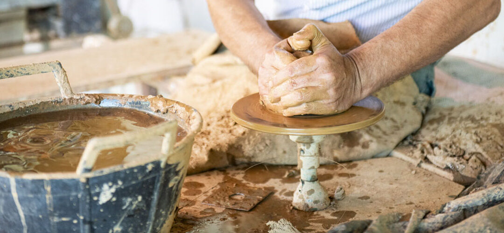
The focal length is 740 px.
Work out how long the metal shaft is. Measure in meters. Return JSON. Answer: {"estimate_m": 0.14}
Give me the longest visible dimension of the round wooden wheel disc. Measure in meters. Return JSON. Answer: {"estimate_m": 0.28}
